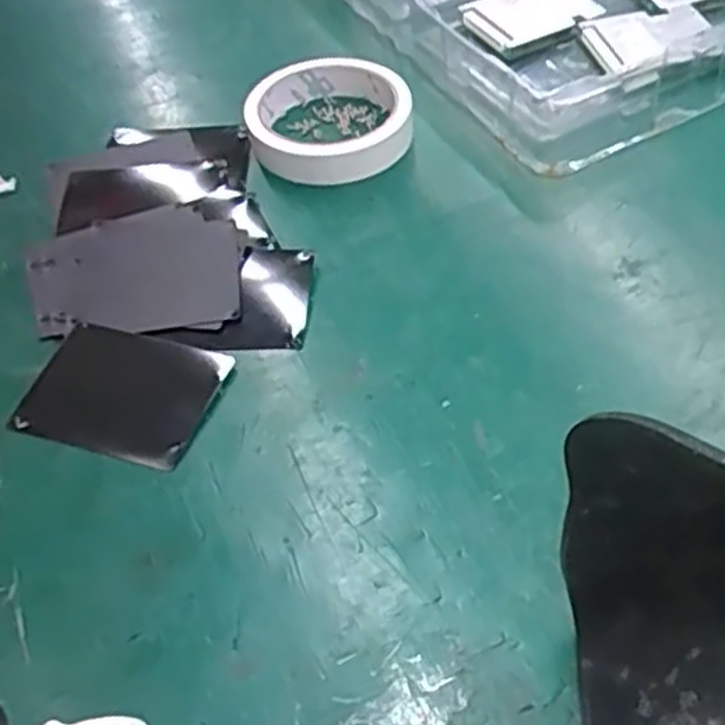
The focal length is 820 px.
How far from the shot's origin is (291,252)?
1.363 feet

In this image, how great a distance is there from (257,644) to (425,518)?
0.076 meters

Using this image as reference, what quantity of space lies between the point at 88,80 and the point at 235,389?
282 mm

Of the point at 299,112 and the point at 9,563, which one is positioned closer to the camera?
the point at 9,563

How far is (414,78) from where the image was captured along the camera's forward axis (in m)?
0.548

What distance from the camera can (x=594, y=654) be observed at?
27.3 centimetres

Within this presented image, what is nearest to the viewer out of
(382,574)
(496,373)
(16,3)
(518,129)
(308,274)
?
(382,574)

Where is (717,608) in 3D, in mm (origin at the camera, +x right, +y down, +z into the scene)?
(117, 81, 258)

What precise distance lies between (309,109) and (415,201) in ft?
0.333

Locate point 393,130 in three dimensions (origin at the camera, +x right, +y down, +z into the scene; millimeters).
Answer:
(18, -128, 456)

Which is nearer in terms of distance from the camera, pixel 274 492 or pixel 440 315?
pixel 274 492

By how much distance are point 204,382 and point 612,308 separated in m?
0.191

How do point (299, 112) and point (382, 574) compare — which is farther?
point (299, 112)

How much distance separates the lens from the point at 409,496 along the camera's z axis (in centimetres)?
33.0

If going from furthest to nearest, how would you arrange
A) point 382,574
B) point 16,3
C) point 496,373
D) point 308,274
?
point 16,3 → point 308,274 → point 496,373 → point 382,574

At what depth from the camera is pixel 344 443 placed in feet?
1.148

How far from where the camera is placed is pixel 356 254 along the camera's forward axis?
42.3 cm

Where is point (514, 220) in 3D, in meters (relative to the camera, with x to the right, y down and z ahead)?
(0.081, -0.076, 0.431)

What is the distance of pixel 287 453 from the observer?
34.9 centimetres

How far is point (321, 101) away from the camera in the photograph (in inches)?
19.84

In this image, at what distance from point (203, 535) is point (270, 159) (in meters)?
0.228

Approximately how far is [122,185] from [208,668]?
29.6 cm

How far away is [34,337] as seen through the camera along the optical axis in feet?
1.322
